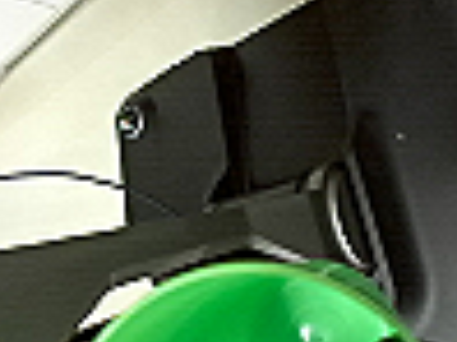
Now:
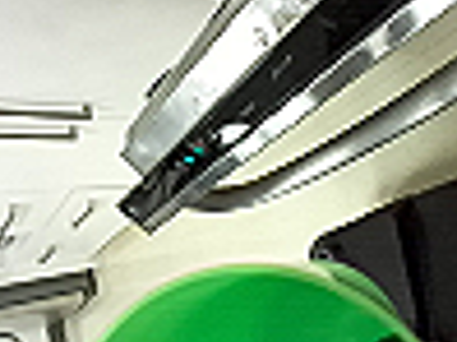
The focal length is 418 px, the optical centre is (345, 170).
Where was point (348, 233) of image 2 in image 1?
[157, 86]
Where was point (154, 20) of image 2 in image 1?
out of view
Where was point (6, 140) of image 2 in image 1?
out of view
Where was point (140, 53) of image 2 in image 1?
out of view
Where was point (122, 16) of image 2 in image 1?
out of view
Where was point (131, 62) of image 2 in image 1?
out of view
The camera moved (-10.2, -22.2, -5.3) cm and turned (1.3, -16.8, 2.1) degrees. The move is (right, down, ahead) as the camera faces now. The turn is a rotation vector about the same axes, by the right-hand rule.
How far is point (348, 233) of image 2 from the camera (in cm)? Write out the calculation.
Match in image 1: (157, 86)
Lens distortion: small
With the camera's turn undone = (157, 86) rotated by (-1.3, 16.8, -2.1) degrees = (289, 106)
Disparity in y = 106 - 233 = -127 px
Pixels from centre = 106 - 170 = -64 px
Depth = (focal length * move down - pixels from centre * move ahead) / disparity = (418 * (-22.2) - (-64) * (-5.3)) / (-127) = (-9279.6 - 339.2) / (-127) = -9618.8 / (-127) = 75.7 cm
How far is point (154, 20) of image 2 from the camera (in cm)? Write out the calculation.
Match in image 1: out of view, so can't triangulate
Depth by eye ~ 75.7 cm
